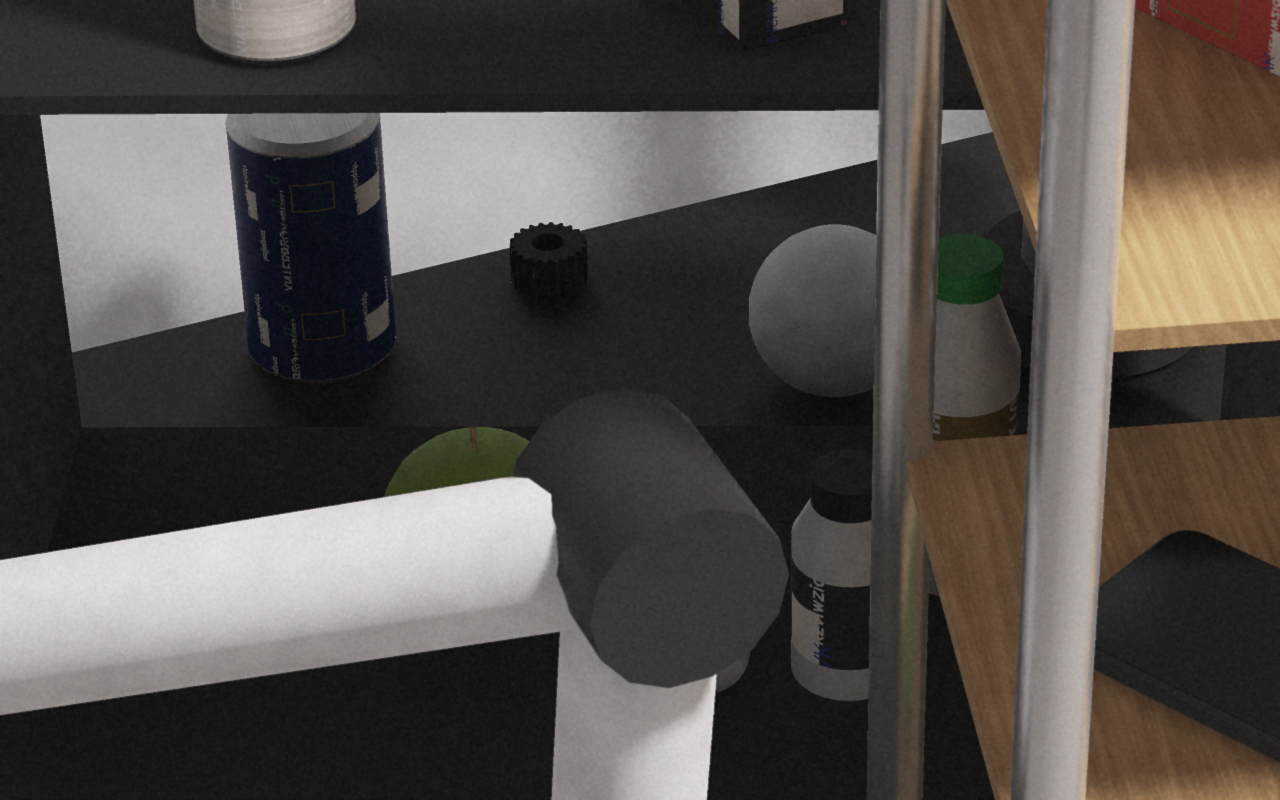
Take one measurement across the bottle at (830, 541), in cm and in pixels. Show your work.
Physical size ≈ 9.8 cm
Edge pixels: (828, 697), (832, 451)
Size in pixels = sqrt((832 - 828)^2 + (697 - 451)^2) = 246 px
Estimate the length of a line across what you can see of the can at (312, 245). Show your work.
Physical size ≈ 6.5 cm
Edge pixels: (238, 251), (388, 240)
Size in pixels = sqrt((388 - 238)^2 + (251 - 240)^2) = 150 px
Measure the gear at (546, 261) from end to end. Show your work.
Physical size ≈ 3.5 cm
Edge pixels: (510, 263), (587, 259)
Size in pixels = sqrt((587 - 510)^2 + (263 - 259)^2) = 77 px
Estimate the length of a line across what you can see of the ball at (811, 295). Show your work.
Physical size ≈ 7.1 cm
Edge pixels: (810, 393), (813, 227)
Size in pixels = sqrt((813 - 810)^2 + (393 - 227)^2) = 166 px
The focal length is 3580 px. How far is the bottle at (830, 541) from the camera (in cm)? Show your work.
Depth = focal length * physical size / size in pixels = 3580 * 9.8 / 246 = 142.6 cm
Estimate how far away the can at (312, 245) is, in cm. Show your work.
Depth = focal length * physical size / size in pixels = 3580 * 6.5 / 150 = 155.1 cm
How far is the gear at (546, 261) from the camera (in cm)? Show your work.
Depth = focal length * physical size / size in pixels = 3580 * 3.5 / 77 = 162.7 cm
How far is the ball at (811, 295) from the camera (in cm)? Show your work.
Depth = focal length * physical size / size in pixels = 3580 * 7.1 / 166 = 153.1 cm
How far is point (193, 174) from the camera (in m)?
1.681
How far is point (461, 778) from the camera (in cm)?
134.2
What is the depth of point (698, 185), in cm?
180.2
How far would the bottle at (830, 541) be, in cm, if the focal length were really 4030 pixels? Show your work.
Depth = focal length * physical size / size in pixels = 4030 * 9.8 / 246 = 160.5 cm
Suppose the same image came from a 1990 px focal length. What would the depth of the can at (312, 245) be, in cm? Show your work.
Depth = focal length * physical size / size in pixels = 1990 * 6.5 / 150 = 86.2 cm
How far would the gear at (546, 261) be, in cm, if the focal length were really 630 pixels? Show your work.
Depth = focal length * physical size / size in pixels = 630 * 3.5 / 77 = 28.6 cm
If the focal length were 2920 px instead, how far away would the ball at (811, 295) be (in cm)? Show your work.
Depth = focal length * physical size / size in pixels = 2920 * 7.1 / 166 = 124.9 cm
